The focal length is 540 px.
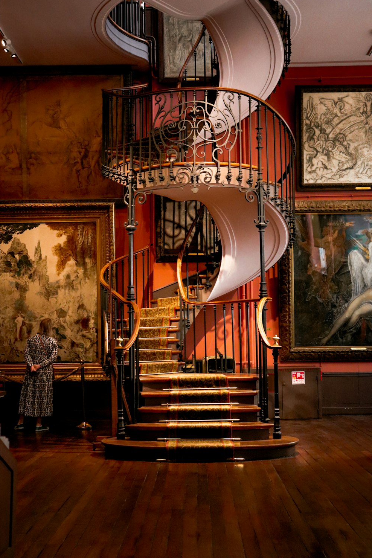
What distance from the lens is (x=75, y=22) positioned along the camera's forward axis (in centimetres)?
696

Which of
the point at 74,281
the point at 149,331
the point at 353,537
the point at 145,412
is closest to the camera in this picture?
the point at 353,537

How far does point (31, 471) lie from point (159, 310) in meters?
2.87

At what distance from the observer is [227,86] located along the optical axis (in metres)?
6.87

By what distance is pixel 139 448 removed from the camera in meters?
4.77

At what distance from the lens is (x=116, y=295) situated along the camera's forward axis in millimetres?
5619

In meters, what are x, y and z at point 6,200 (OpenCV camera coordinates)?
(-2.54, -1.11, 7.66)

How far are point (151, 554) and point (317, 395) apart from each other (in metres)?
4.77

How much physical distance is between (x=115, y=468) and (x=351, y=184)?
5.30 metres

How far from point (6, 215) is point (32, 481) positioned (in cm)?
453

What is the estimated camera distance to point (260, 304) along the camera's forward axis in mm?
5304

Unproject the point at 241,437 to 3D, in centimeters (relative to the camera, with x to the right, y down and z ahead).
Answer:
(51, 146, 499)

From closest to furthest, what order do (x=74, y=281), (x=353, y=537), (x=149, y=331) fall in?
(x=353, y=537) < (x=149, y=331) < (x=74, y=281)

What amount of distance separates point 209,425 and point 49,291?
11.4 feet

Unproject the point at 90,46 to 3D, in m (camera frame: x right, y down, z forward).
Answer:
(-1.30, -3.19, 7.42)

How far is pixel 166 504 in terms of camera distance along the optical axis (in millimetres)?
3443

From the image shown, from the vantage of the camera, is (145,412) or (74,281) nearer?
(145,412)

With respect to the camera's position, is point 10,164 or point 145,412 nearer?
point 145,412

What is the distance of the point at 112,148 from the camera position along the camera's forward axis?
19.7ft

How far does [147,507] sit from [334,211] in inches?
215

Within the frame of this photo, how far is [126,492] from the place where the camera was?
3728 mm

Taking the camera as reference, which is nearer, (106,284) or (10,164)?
(106,284)

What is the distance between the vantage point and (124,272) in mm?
7442
